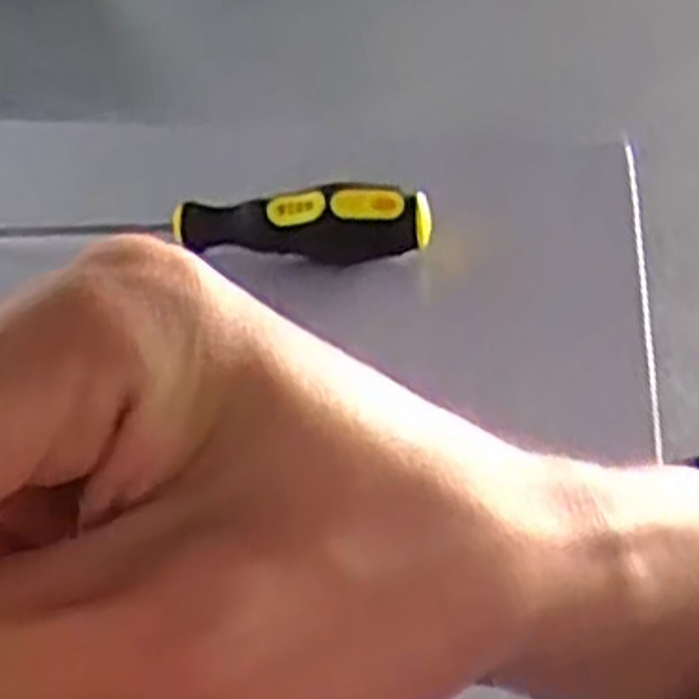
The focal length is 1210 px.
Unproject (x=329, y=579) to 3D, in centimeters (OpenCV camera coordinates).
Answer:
(-0.3, 3.0, 15.9)

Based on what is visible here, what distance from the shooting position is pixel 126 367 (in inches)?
5.91

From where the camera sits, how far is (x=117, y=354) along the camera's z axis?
0.492 ft

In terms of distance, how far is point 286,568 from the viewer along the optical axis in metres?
0.15

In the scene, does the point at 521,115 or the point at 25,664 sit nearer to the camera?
the point at 25,664

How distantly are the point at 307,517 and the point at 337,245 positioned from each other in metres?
0.37

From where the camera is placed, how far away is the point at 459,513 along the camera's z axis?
173 millimetres

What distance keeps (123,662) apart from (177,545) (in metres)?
0.02

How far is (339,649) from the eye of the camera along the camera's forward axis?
16.1 cm

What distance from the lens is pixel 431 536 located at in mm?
169

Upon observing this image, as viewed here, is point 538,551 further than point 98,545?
Yes

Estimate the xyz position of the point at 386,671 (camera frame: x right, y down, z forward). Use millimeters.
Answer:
(5, 45, 168)

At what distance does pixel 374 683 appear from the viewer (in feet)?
0.55

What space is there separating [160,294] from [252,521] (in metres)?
0.03

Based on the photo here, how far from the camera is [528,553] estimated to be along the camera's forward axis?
0.596 feet

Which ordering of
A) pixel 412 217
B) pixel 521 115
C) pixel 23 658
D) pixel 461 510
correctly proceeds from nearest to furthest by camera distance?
pixel 23 658 < pixel 461 510 < pixel 412 217 < pixel 521 115

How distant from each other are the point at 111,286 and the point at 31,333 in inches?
0.48

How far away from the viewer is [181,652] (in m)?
0.15

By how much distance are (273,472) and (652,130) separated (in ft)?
6.14

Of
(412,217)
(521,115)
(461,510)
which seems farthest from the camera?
(521,115)

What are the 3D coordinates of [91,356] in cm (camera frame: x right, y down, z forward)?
(-3.2, 0.1, 14.9)

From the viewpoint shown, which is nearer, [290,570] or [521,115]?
[290,570]

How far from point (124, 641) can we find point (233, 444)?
0.03 metres
